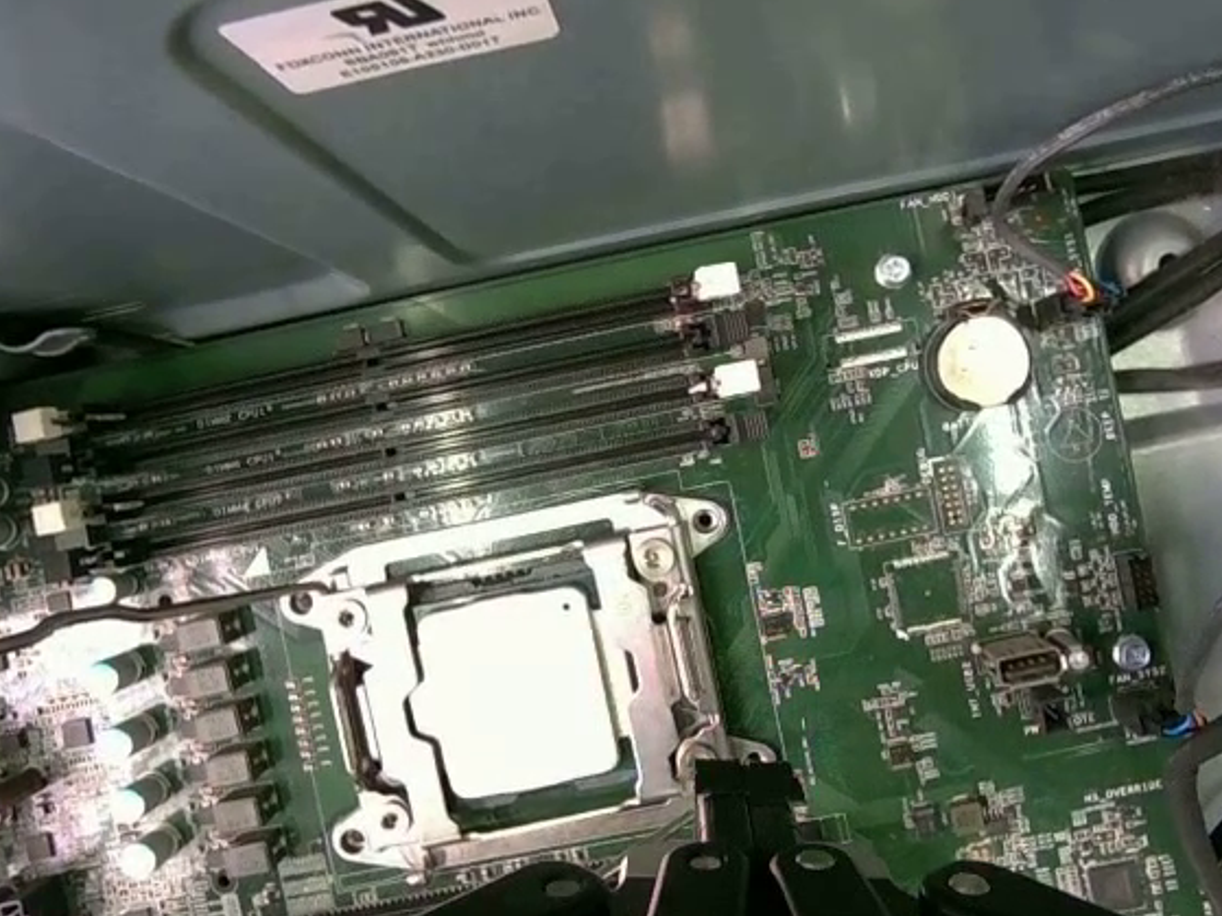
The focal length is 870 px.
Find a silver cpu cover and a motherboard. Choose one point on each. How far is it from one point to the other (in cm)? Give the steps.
Silver cpu cover: pixel (521, 654), depth ≈ 18.8 cm
Motherboard: pixel (774, 490), depth ≈ 19.5 cm
Difference across the image ≈ 6.6 cm
Depth difference = 19.5 − 18.8 = 0.7 cm
Total distance = √(difference across the image² + depth difference²) = √(6.6² + 0.7²) = 6.6 cm
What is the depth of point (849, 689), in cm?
19.5
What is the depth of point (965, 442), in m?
0.194
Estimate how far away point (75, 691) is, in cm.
19.9
